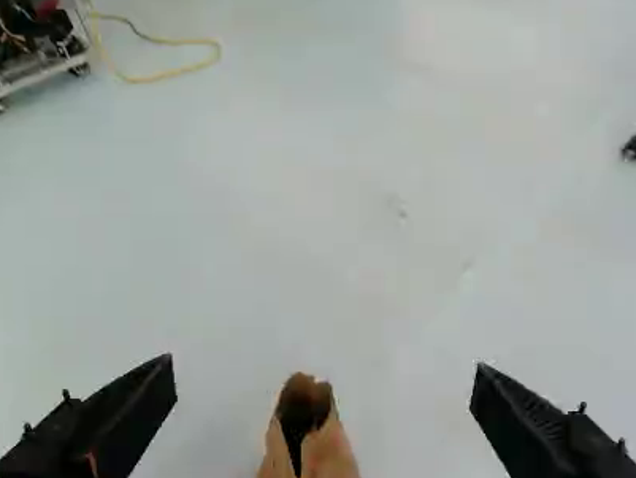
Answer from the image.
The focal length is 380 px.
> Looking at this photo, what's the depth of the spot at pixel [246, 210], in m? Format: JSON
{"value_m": 1.147}
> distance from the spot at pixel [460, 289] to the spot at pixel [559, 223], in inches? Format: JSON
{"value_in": 16.7}
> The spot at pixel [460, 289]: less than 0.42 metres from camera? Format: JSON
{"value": false}
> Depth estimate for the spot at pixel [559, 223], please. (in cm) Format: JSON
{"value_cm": 112.2}
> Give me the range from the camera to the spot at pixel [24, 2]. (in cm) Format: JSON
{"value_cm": 138.5}
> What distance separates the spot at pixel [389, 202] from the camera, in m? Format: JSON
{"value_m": 1.174}
